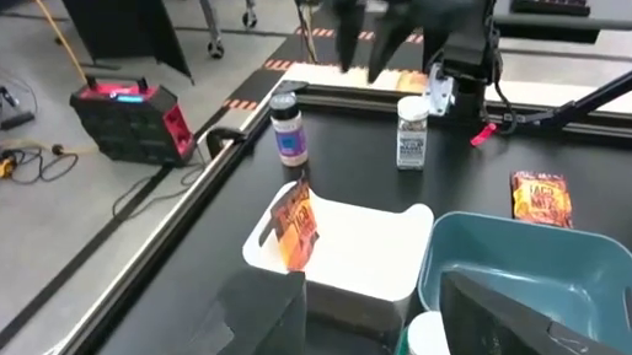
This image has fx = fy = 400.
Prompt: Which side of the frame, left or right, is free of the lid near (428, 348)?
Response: Left

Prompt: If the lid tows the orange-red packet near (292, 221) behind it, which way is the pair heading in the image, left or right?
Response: Right

